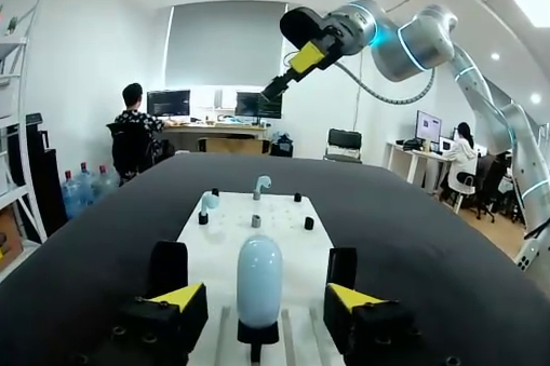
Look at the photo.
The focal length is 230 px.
- At what distance from the camera does the black stand appear in inches?
= 4
- In the real world, how wide is the earbud case in inches?
= 1
- the depth at the earbud case in inches?
= 4
